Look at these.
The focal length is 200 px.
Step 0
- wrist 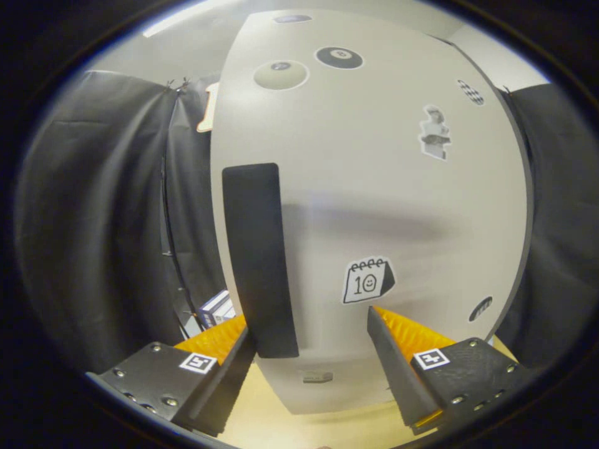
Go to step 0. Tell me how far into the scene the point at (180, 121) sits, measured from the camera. The point at (180, 121) sits about 72.4 cm away.
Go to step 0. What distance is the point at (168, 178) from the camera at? Roughly 74.9 cm from the viewpoint.
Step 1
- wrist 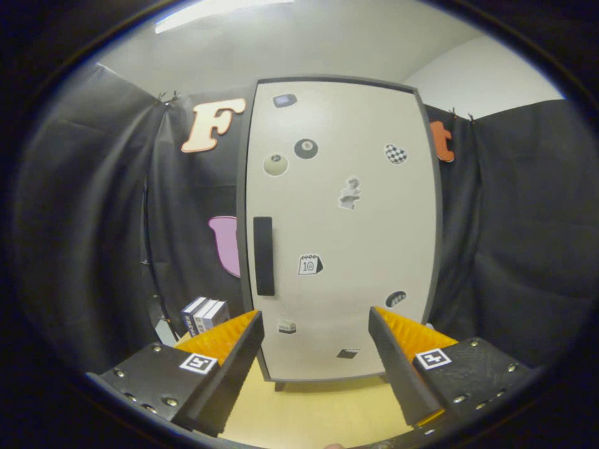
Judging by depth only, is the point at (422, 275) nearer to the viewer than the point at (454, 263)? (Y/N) Y
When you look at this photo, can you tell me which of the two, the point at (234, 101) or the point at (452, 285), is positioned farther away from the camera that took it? It would be the point at (452, 285).
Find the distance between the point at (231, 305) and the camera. The depth is 86.7 cm.
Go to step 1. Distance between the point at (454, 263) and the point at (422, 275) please They're about 91.2 cm apart.
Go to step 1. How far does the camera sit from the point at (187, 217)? Around 84.6 cm.
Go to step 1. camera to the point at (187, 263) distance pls It's about 84.5 cm away.
